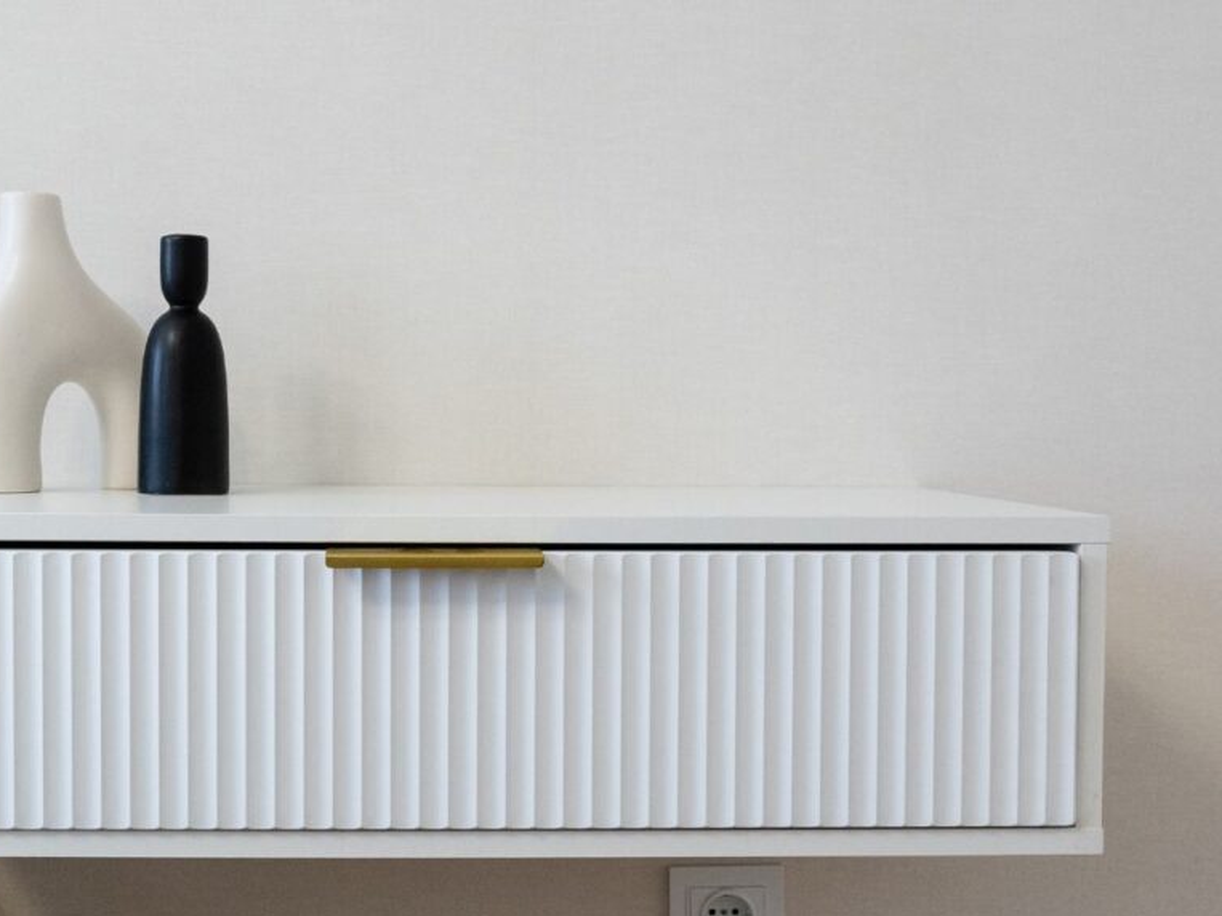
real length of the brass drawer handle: 5in
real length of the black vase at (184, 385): 6in
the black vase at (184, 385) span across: 2in
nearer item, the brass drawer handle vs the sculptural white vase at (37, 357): the brass drawer handle
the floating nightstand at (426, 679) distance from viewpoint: 41in
